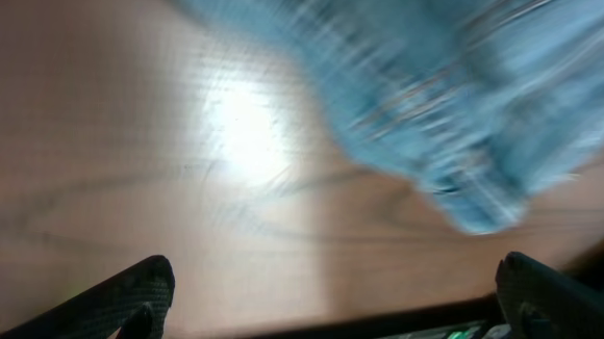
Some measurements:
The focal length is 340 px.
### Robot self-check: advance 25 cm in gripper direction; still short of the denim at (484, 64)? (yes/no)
no

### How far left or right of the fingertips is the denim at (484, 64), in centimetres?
right by 7.6

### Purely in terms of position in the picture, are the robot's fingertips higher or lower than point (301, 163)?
lower

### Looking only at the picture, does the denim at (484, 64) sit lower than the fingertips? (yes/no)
no

